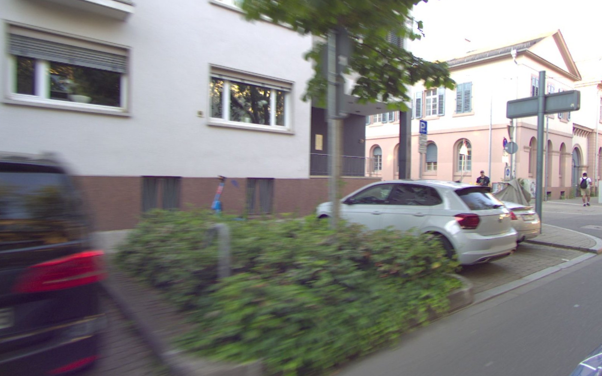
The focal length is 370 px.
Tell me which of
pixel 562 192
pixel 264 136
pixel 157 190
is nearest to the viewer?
pixel 157 190

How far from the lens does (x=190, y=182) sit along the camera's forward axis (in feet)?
30.3

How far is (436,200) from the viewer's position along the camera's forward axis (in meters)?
6.09

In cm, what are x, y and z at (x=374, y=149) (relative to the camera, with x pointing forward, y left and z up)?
(3110, -611, 311)

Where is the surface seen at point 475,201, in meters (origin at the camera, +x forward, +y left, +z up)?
(5.85, -2.71, -0.20)

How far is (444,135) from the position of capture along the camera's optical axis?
84.9 feet

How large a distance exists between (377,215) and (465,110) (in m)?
20.9

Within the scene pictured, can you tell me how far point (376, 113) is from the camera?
3147 centimetres

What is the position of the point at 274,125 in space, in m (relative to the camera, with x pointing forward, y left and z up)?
(11.02, 0.80, 1.79)

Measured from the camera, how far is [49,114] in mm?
7367

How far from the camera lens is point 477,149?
24.1 m

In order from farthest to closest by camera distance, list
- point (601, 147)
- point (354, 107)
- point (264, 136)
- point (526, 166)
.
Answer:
point (601, 147), point (526, 166), point (354, 107), point (264, 136)

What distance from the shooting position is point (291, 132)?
441 inches

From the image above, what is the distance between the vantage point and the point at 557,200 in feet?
76.0

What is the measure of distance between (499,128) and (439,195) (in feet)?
65.7

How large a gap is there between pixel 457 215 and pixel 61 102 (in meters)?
7.92

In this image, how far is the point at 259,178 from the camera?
35.0ft

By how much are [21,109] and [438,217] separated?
790 cm

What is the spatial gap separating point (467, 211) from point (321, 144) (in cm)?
993

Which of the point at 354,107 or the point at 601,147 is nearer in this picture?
the point at 354,107

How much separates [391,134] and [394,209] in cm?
2379

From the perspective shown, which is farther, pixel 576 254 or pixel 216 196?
pixel 216 196

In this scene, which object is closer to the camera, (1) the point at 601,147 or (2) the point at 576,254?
(2) the point at 576,254
